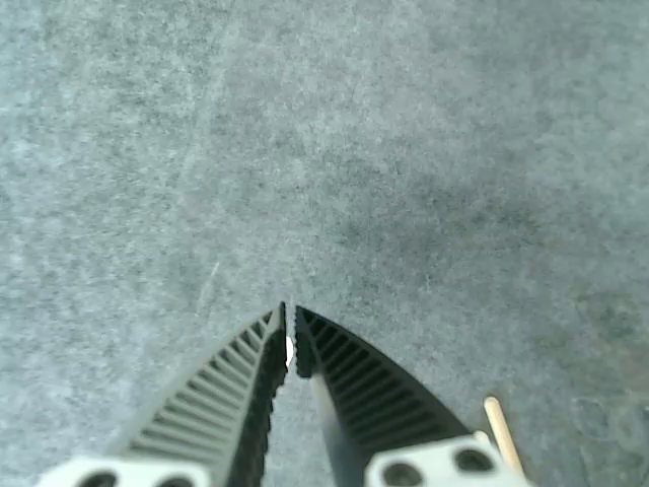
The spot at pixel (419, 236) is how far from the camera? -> 7.0 inches
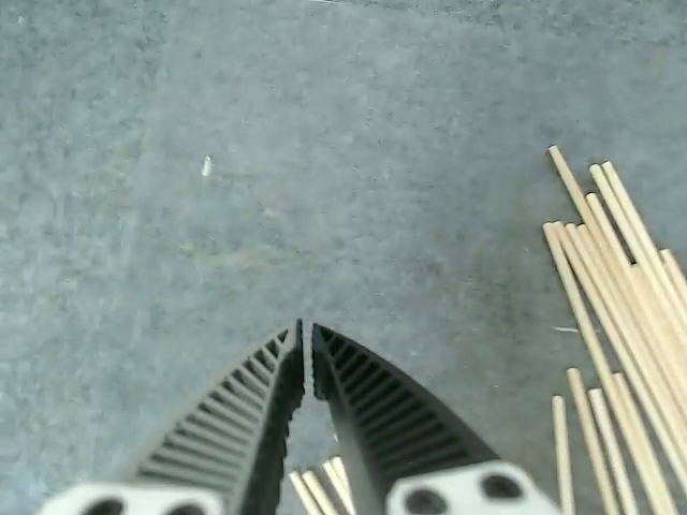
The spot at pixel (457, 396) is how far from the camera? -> 10.9 inches
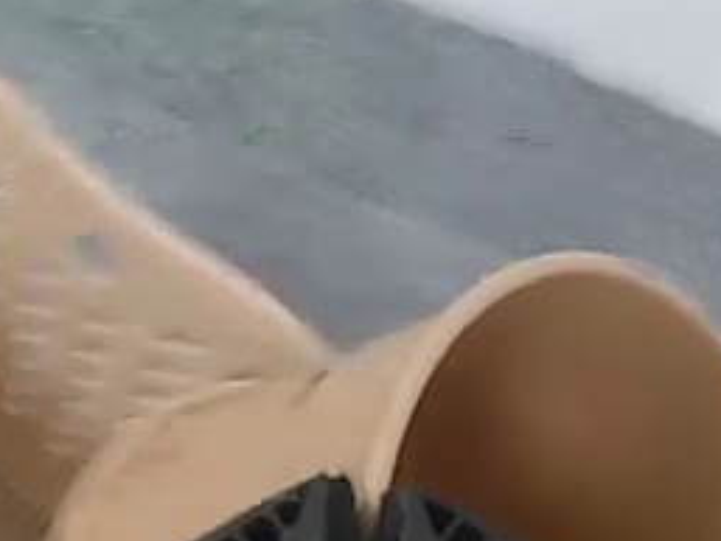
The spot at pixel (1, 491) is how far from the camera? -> 13.8 inches
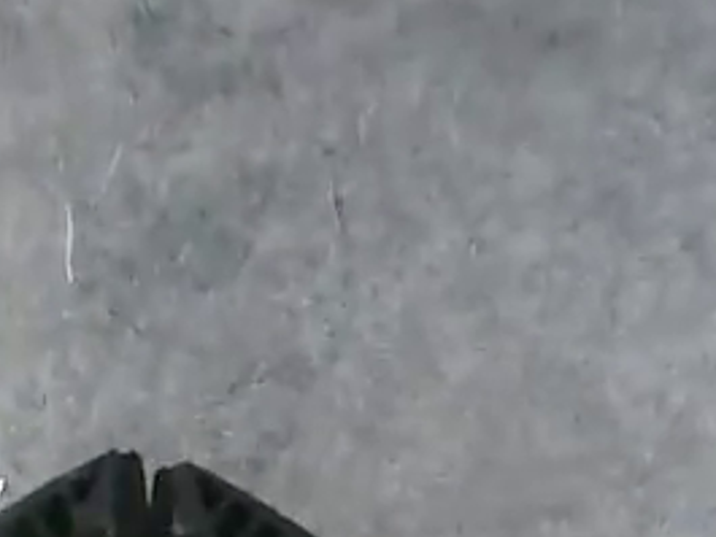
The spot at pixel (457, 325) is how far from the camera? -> 9.0 inches
